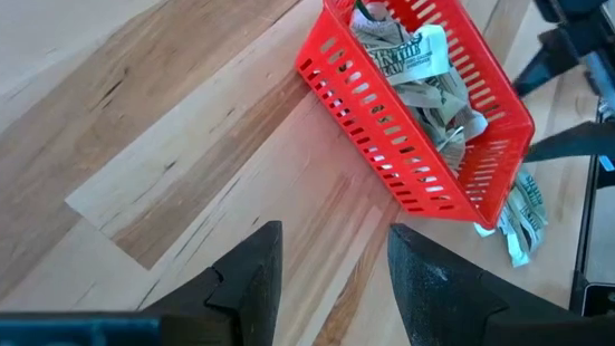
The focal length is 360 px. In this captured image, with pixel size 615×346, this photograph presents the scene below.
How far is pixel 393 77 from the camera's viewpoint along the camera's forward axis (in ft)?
0.700

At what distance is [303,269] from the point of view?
0.192m

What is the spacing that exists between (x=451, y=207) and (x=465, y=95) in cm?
9.3

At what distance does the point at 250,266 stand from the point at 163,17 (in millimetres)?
159

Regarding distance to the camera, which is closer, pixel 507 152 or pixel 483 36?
pixel 507 152

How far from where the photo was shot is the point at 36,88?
0.146 m

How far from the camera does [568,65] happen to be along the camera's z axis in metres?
0.260

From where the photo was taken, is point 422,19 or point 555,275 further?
point 555,275

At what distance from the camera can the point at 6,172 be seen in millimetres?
134

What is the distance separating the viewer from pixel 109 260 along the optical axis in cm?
14.5

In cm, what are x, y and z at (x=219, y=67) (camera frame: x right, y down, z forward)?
(-4.8, -5.7, 19.5)

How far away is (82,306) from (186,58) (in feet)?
0.404

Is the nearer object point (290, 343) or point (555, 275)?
point (290, 343)

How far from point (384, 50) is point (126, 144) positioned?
145 millimetres

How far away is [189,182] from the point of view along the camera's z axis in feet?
0.560

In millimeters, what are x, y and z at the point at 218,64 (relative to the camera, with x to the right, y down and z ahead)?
(-48, -59, 195)

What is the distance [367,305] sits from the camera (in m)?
0.209

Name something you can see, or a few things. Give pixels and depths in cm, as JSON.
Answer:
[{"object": "table", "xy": [334, 282], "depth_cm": 20.0}]
